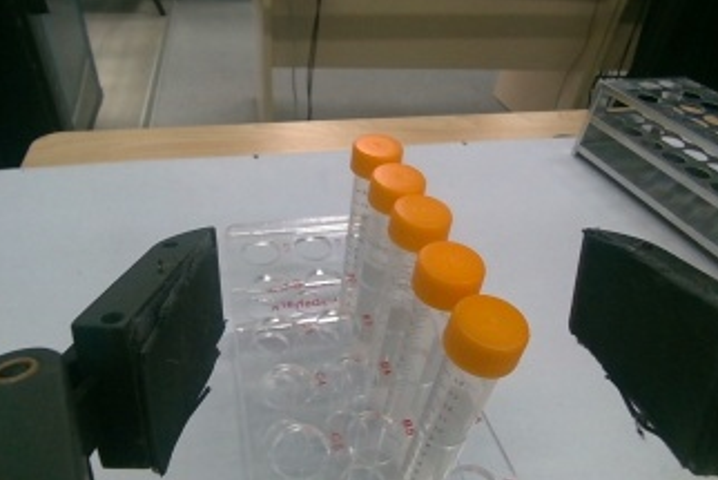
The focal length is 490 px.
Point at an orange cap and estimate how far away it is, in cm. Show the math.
Location: (447, 277)
Edges: (439, 309), (456, 244)
Span in the image = √((456 − 439)² + (309 − 244)²) = 67 px
True span ≈ 2.1 cm
Depth = focal length × true span / span in the image = 490 × 2.1 / 67 = 15.4 cm
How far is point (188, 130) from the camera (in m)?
0.49
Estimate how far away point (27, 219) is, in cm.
32.9
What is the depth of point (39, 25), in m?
1.19
